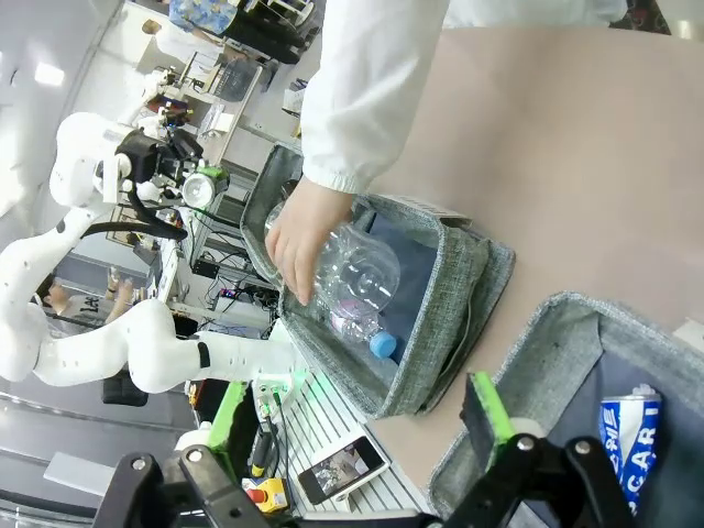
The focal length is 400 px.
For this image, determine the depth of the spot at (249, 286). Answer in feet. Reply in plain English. The camera depth at the spot at (249, 286) is 8.3 feet.
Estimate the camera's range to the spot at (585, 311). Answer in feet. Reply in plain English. The spot at (585, 311) sits 0.9 feet from the camera.
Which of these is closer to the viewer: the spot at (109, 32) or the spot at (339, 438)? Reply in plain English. Comparing the spot at (109, 32) and the spot at (339, 438), the smaller distance from the camera belongs to the spot at (339, 438).
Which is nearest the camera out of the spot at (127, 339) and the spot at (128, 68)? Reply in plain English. Comparing the spot at (127, 339) with the spot at (128, 68), the nearer to the camera is the spot at (127, 339).
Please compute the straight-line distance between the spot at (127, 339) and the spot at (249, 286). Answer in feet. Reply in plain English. In the real scene, the spot at (127, 339) and the spot at (249, 286) are separated by 5.7 feet, point to point.
